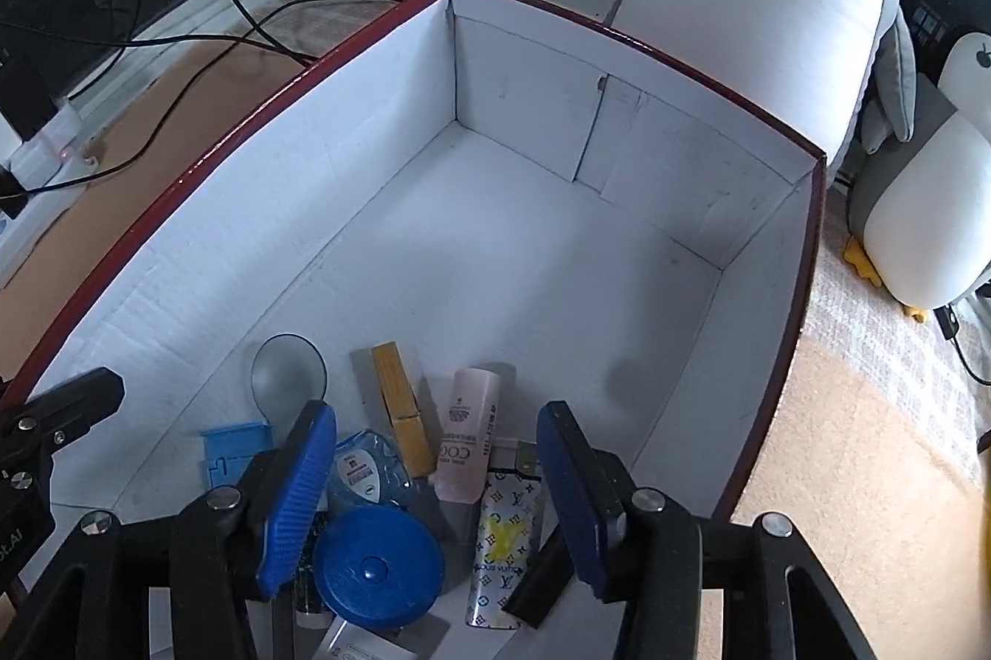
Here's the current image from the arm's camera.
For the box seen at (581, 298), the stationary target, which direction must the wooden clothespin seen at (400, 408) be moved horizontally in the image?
Right
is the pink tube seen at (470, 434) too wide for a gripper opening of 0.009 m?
Yes
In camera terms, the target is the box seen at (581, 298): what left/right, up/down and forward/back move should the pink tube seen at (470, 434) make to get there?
0.058 m right, 0.053 m up, 0.044 m forward
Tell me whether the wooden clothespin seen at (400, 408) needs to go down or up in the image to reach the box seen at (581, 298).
Up
